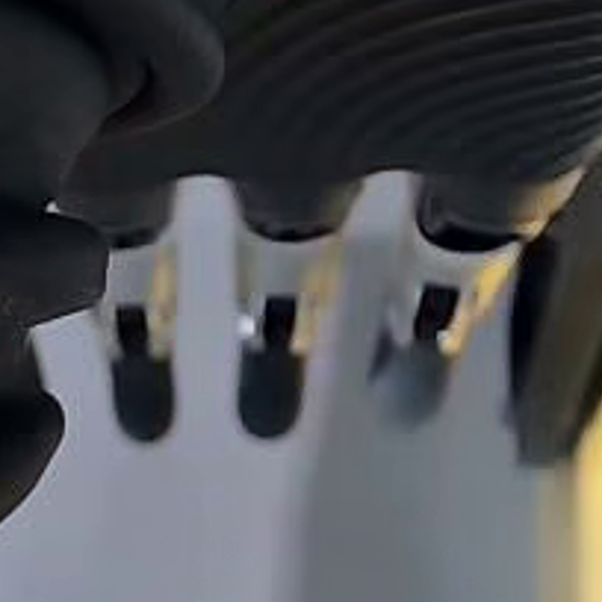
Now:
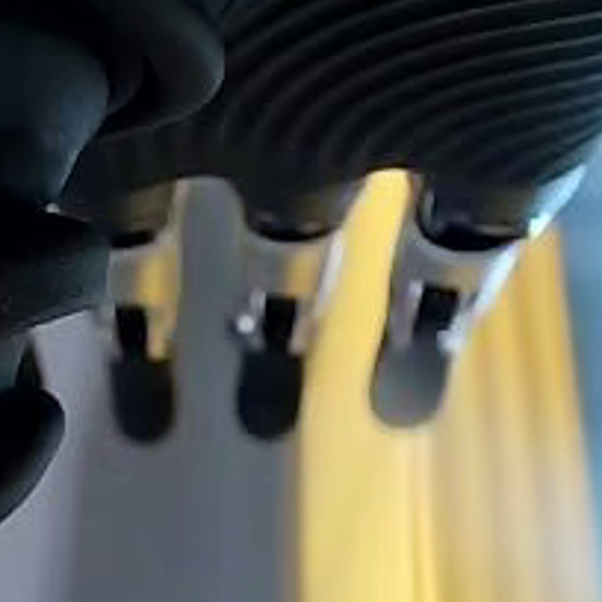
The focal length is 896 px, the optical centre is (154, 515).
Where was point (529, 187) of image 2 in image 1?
on the gripper
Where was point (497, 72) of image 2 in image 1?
on the gripper
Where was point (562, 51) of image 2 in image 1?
on the gripper
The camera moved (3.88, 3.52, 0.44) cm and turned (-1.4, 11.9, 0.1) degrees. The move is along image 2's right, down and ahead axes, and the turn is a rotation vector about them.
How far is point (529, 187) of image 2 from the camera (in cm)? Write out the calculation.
Match in image 1: it moves with the camera, so can't triangulate
Estimated depth ≈ 11.1 cm
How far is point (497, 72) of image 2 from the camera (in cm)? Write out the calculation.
Match in image 1: it moves with the camera, so can't triangulate
Estimated depth ≈ 8.7 cm
